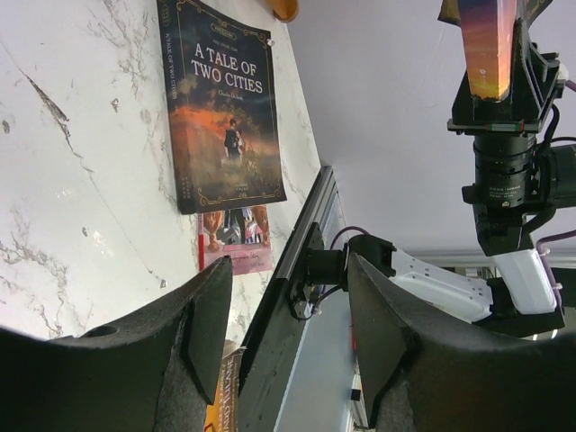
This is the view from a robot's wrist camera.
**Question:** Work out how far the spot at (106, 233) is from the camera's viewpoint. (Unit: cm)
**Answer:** The camera is 26.1 cm from the spot at (106, 233).

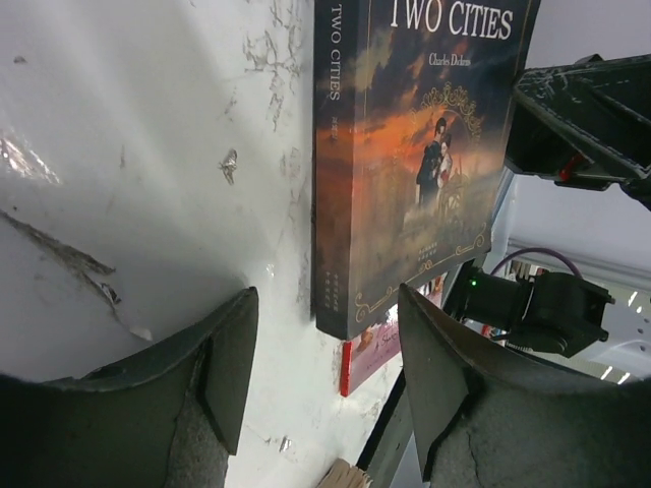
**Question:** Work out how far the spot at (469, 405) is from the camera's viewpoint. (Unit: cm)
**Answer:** The camera is 7.3 cm from the spot at (469, 405).

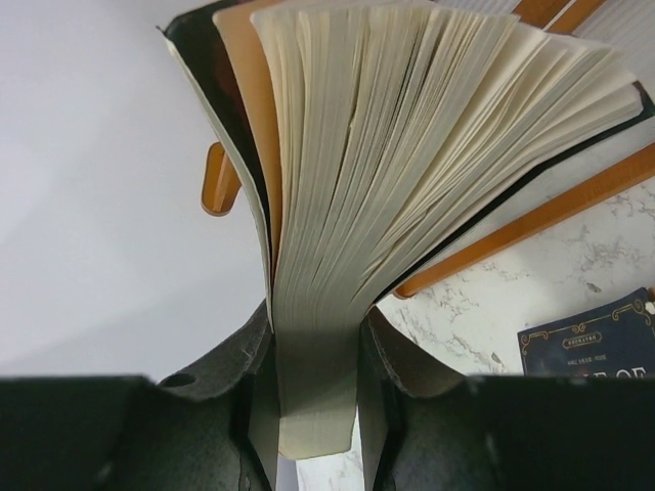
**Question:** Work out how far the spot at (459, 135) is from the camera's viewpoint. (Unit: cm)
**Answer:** The camera is 8.3 cm from the spot at (459, 135).

